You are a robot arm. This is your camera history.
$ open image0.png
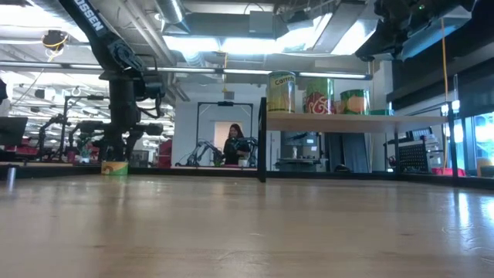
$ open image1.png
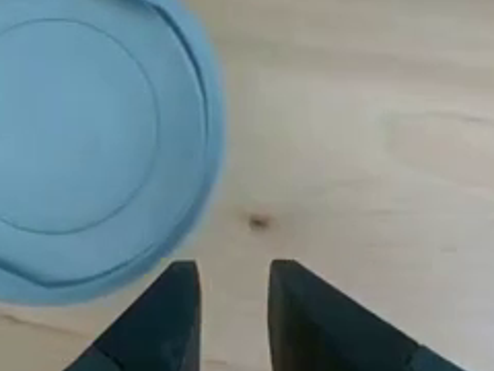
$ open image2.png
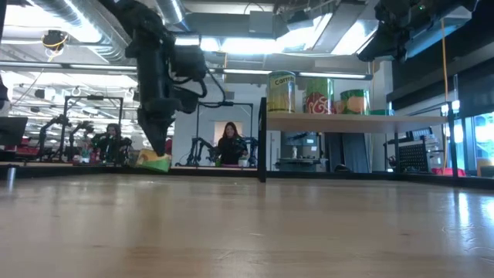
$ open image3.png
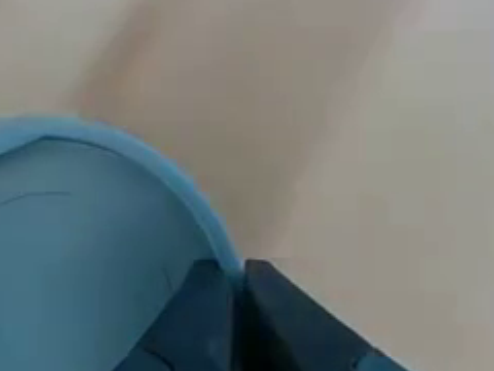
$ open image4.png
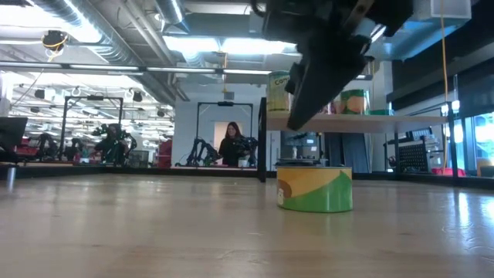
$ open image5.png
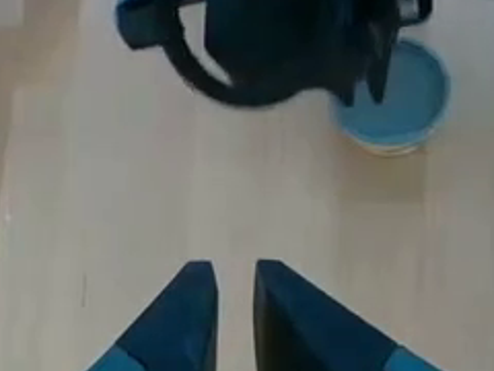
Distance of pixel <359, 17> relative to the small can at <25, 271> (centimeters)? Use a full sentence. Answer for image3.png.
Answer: The Euclidean distance from the small can at <25, 271> to pixel <359, 17> measures 9.1 centimeters.
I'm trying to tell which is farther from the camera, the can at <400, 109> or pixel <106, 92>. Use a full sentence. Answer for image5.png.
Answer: Seen from the camera, of the can at <400, 109> and pixel <106, 92> the further one is pixel <106, 92>.
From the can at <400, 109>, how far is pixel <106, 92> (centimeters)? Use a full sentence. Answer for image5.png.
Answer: Taking depth into account, the can at <400, 109> and pixel <106, 92> are 19.8 centimeters apart.
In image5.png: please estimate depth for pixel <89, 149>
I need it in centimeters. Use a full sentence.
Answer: From the lens, pixel <89, 149> is about 45.0 centimeters away.
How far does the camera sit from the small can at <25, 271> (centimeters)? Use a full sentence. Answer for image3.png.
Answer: The small can at <25, 271> is at a depth of 11.0 centimeters.
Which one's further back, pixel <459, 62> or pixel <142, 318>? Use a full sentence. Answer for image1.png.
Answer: Between pixel <142, 318> and pixel <459, 62>, the one that lies farther from the camera is pixel <459, 62>.
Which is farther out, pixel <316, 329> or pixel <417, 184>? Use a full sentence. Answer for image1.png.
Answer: Looking at pixel <316, 329> and pixel <417, 184>, the one further back is pixel <417, 184>.
